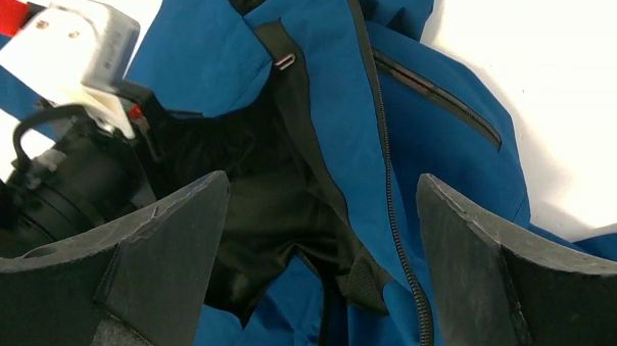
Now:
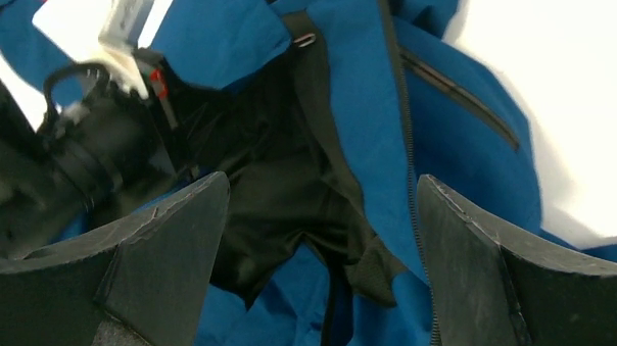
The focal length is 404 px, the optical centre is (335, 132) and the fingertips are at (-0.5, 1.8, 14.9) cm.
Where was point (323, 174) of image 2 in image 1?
[308, 184]
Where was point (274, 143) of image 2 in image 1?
[259, 155]
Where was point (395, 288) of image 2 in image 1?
[386, 297]
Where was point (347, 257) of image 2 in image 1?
[339, 267]
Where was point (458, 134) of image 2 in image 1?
[439, 135]
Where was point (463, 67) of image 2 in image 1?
[441, 67]
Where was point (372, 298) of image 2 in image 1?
[365, 308]
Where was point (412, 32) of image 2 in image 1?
[386, 35]
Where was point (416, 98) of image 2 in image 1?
[394, 102]
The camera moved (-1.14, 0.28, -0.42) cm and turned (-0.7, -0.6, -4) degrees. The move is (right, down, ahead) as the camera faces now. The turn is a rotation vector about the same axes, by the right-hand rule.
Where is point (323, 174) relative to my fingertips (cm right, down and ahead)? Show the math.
Match in image 1: (308, 184)
Lens distortion: small
With the camera's turn undone = (308, 184) rotated by (0.7, 0.6, 4) degrees = (309, 177)
Parallax in x = 309 − 323 = -14 px
Pixels from centre = 309 − 335 = -26 px
Depth = (focal length × move right − pixels from centre × move ahead) ÷ parallax = (404 × (-1.14) − (-26) × (-0.42)) ÷ (-14) = (-460.56 − 10.92) ÷ (-14) = -471.48 ÷ (-14) = 33.7 cm
Right of the camera = (x − centre x) × depth ÷ focal length = (323 − 335) × 33.7 ÷ 404 = -1.0 cm
Down from the camera = (y − centre y) × depth ÷ focal length = (174 − 132) × 33.7 ÷ 404 = 3.5 cm
From the fingertips = (right, down, depth) − fingertips = (-1.0, 3.5, 33.7) − (-0.5, 1.8, 14.9) = (-0.5, 1.7, 18.8) cm
Between the fingers? no
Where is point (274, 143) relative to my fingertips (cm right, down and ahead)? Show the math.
Match in image 1: (259, 155)
Lens distortion: small
With the camera's turn undone = (259, 155) rotated by (0.7, 0.6, 4) degrees = (262, 145)
Parallax in x = 262 − 274 = -12 px
Pixels from centre = 262 − 335 = -73 px
Depth = (focal length × move right − pixels from centre × move ahead) ÷ parallax = (404 × (-1.14) − (-73) × (-0.42)) ÷ (-12) = (-460.56 − 30.66) ÷ (-12) = -491.22 ÷ (-12) = 40.9 cm
Right of the camera = (x − centre x) × depth ÷ focal length = (274 − 335) × 40.9 ÷ 404 = -6.2 cm
Down from the camera = (y − centre y) × depth ÷ focal length = (143 − 132) × 40.9 ÷ 404 = 1.1 cm
From the fingertips = (right, down, depth) − fingertips = (-6.2, 1.1, 40.9) − (-0.5, 1.8, 14.9) = (-5.7, -0.7, 26.0) cm
Between the fingers? no
